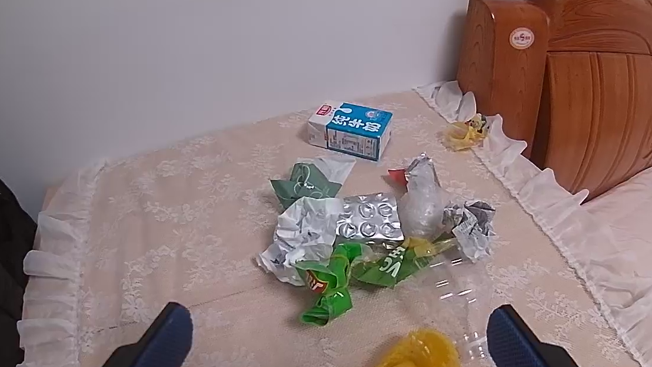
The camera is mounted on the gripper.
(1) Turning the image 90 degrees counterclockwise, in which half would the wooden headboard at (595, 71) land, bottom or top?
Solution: top
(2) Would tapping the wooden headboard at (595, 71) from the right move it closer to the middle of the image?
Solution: yes
